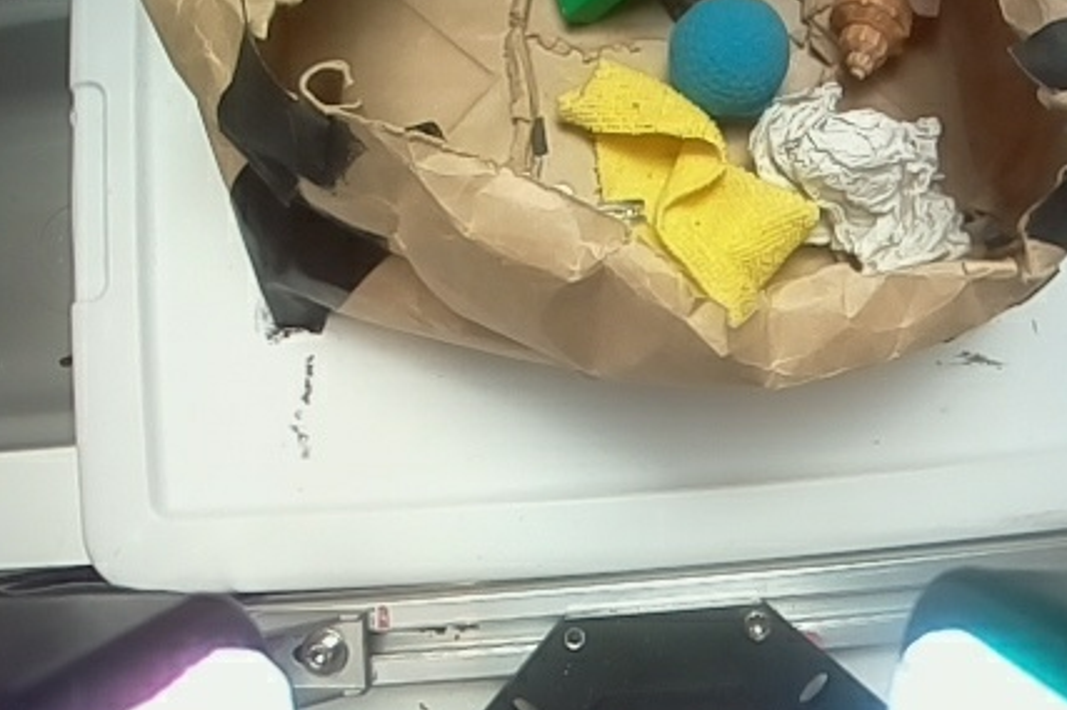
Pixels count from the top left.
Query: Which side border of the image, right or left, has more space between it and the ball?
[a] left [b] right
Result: [a]
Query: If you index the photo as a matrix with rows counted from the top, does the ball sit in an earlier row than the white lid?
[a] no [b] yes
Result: [b]
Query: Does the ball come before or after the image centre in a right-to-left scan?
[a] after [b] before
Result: [b]
